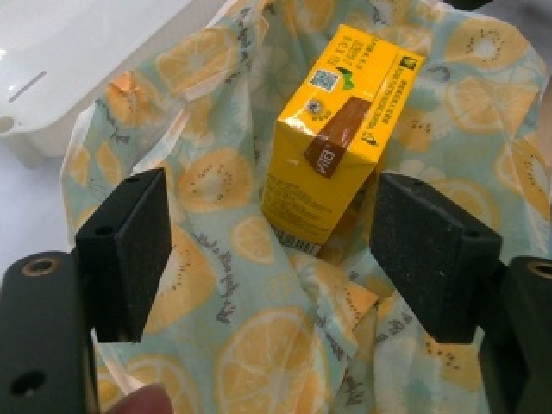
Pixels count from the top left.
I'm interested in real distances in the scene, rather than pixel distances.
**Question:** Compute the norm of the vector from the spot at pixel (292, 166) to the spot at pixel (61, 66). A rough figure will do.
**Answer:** Roughly 22 cm in a straight line.

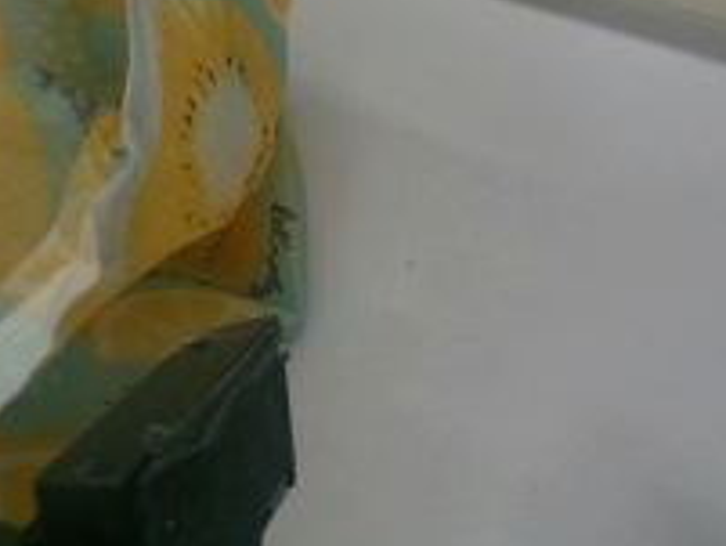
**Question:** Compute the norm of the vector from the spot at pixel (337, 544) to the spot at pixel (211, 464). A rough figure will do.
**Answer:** Roughly 7 cm in a straight line.

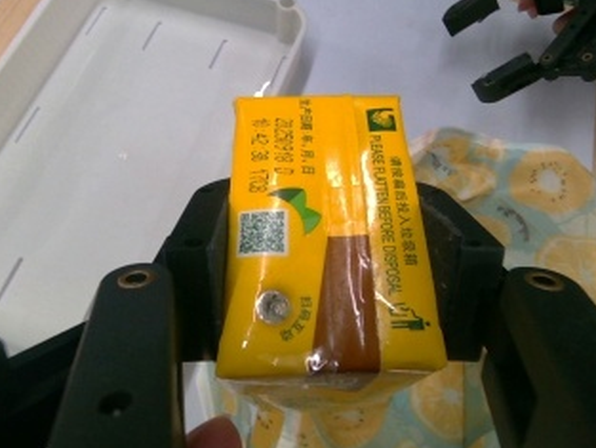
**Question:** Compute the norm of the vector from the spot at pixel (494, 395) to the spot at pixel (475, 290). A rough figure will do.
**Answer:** Roughly 2 cm in a straight line.

